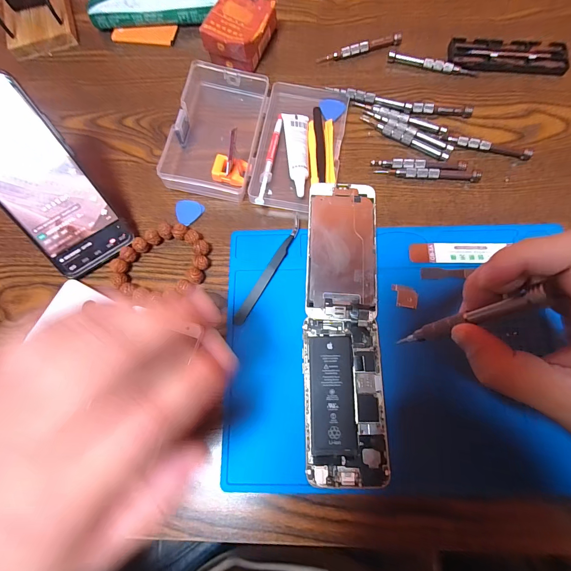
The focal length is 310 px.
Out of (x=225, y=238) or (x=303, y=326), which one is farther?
(x=225, y=238)

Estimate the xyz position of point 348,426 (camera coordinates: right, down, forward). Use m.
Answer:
(0.052, 0.117, 0.252)

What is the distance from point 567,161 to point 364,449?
0.36 meters

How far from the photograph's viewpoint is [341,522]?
23.9 centimetres

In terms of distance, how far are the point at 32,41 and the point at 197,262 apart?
38.4 centimetres

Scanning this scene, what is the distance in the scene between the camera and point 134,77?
0.38 m

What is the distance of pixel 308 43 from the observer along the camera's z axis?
38.1 centimetres

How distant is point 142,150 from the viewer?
345mm

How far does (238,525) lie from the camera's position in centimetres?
24.2

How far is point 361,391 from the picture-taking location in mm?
259

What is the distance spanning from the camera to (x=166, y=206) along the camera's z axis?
1.054ft

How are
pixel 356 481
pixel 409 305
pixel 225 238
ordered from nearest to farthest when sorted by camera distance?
pixel 356 481 → pixel 409 305 → pixel 225 238

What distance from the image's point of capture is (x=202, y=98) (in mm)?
350

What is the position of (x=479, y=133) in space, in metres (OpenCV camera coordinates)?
(0.212, -0.166, 0.333)

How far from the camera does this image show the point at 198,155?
33.8 cm

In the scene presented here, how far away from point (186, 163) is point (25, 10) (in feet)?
1.07

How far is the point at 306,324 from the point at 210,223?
0.14 meters

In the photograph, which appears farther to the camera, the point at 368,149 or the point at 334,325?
the point at 368,149

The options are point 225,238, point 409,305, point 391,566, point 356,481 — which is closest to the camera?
point 356,481

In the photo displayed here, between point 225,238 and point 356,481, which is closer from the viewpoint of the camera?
point 356,481

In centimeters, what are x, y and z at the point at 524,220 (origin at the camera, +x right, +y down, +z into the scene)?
(23.8, -6.5, 30.3)

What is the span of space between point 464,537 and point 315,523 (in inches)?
4.73

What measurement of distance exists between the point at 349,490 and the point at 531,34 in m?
0.54
